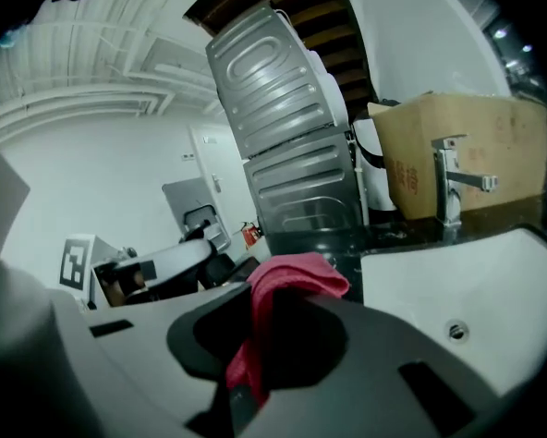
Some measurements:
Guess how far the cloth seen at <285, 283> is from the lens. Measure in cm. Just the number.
8.8

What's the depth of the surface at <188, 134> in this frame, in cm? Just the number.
182.9

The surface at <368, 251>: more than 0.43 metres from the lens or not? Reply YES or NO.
NO.

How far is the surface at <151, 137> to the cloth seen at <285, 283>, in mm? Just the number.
2402

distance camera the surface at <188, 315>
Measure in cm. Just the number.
5.2

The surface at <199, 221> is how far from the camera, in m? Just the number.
1.701

